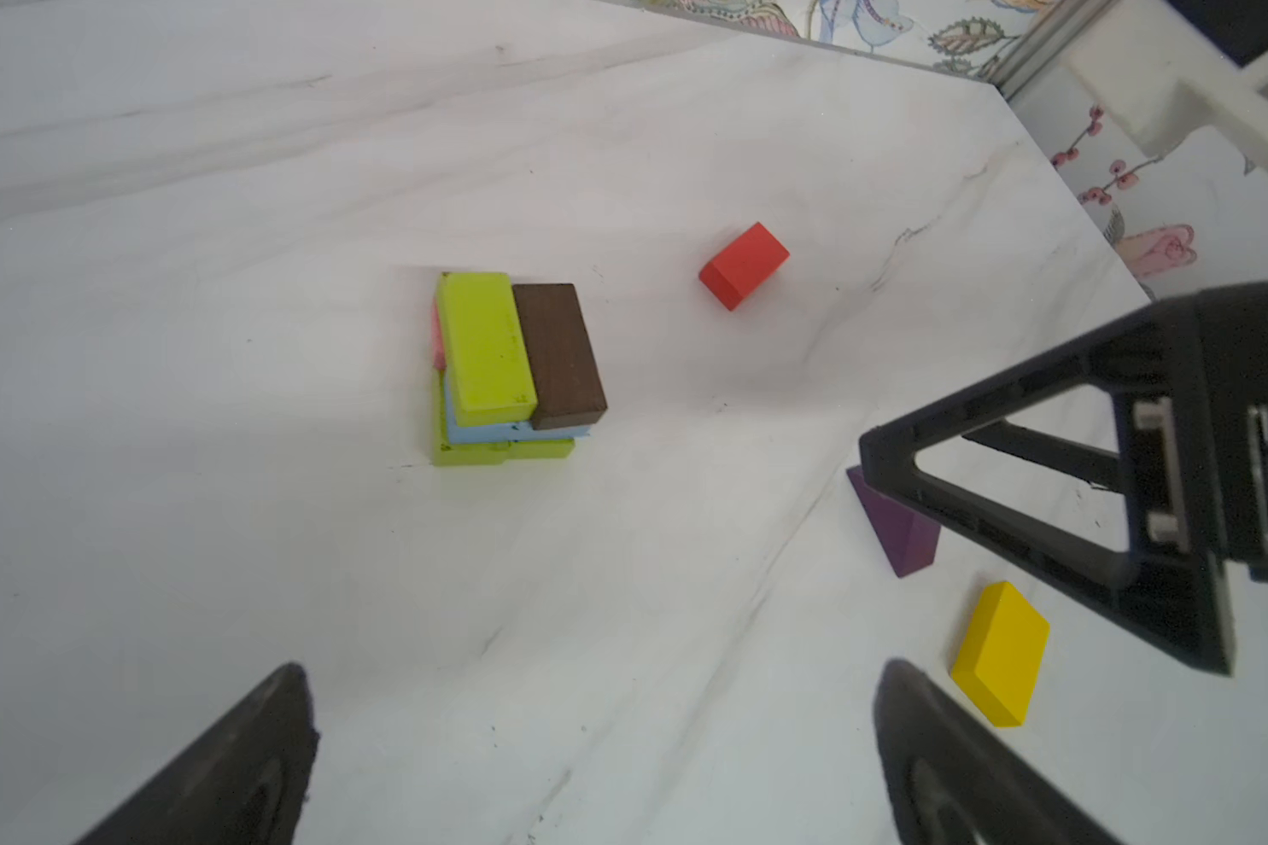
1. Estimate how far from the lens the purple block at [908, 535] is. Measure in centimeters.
around 29.6 cm
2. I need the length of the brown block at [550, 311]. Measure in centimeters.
around 6.1 cm
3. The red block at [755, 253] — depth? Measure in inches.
around 14.3 in
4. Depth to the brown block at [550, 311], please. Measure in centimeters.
around 25.0 cm
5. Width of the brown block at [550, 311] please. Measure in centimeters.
around 2.8 cm
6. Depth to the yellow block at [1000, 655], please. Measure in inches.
around 11.2 in
